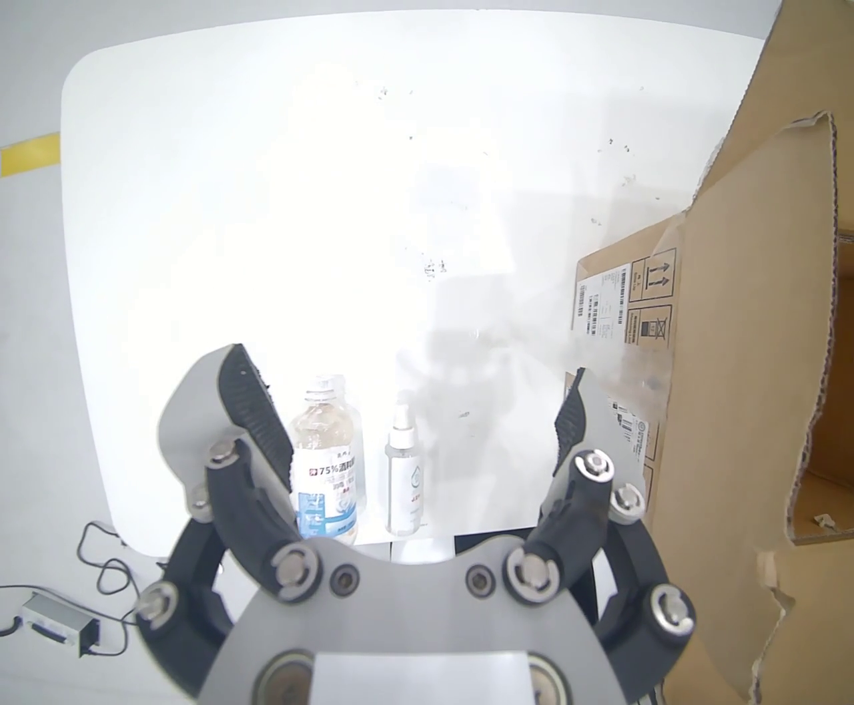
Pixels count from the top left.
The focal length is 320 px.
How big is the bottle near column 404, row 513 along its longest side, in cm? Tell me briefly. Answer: I make the bottle near column 404, row 513 about 14.1 cm.
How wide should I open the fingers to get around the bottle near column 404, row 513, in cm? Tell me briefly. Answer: Close to 3.7 cm.
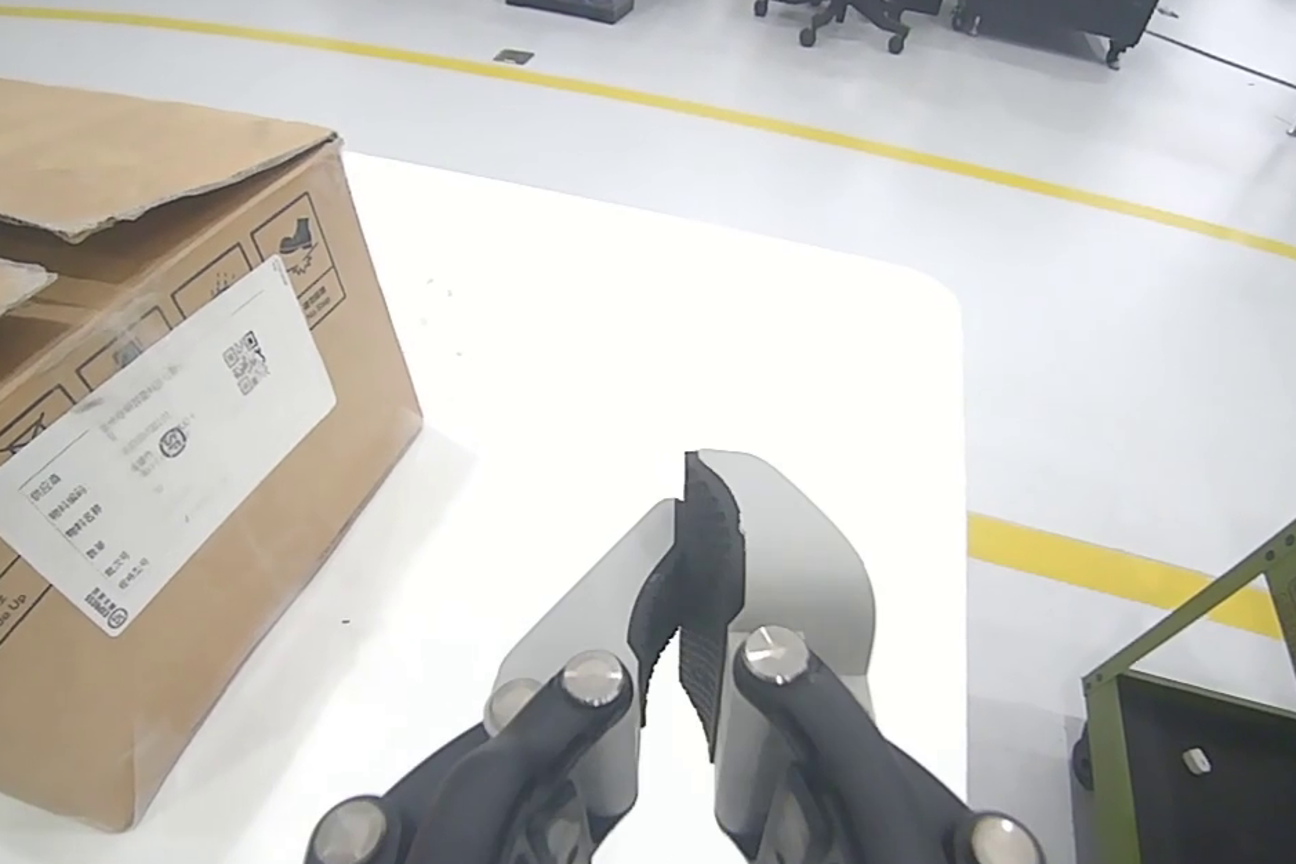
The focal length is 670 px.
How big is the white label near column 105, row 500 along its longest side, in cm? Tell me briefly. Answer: I make the white label near column 105, row 500 about 12.5 cm.
